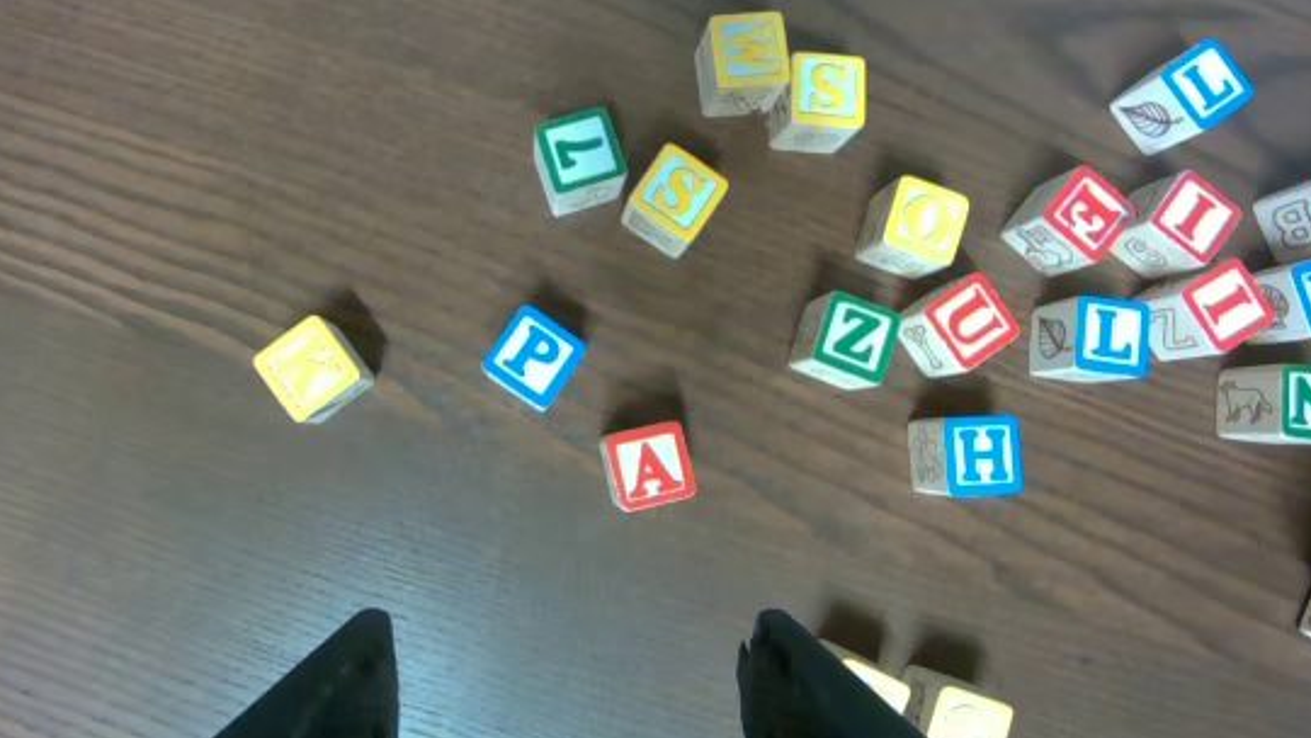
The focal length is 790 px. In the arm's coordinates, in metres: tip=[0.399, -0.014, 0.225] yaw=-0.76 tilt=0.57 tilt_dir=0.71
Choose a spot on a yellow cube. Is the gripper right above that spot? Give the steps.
Yellow cube: at (311, 372)
Going straight down, the gripper lands at: (522, 518)
Error right in the image ≈ -0.081 m
Error up in the image ≈ 0.056 m
Image right, in the arm's axes = (cos(yaw), sin(yaw)) = (cos(-0.76), sin(-0.76)) = (0.725, -0.689)
Image up, in the arm's axes = (-sin(yaw), cos(yaw)) = (0.689, 0.725)
Move = error right × image right + error up × image up = -0.081 × (0.725, -0.689) + 0.056 × (0.689, 0.725) = (-0.020, 0.096) m
Target = tip + move = (0.399, -0.014) + (-0.020, 0.096) = (0.379, 0.082) m
Length of the move = √((-0.020)² + 0.096²) = 0.098 m
Lined up (within 0.02 m)? 0.098 ≥ 0.02, so no
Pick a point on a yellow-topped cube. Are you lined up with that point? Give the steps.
Yellow-topped cube: at (819, 108)
Going straight down, the gripper lands at: (522, 518)
Error right in the image ≈ 0.115 m
Error up in the image ≈ 0.166 m
Image right, in the arm's axes = (cos(yaw), sin(yaw)) = (cos(-0.76), sin(-0.76)) = (0.725, -0.689)
Image up, in the arm's axes = (-sin(yaw), cos(yaw)) = (0.689, 0.725)
Move = error right × image right + error up × image up = 0.115 × (0.725, -0.689) + 0.166 × (0.689, 0.725) = (0.198, 0.041) m
Target = tip + move = (0.399, -0.014) + (0.198, 0.041) = (0.597, 0.027) m
Length of the move = √(0.198² + 0.041²) = 0.202 m
Lined up (within 0.02 m)? 0.202 ≥ 0.02, so no
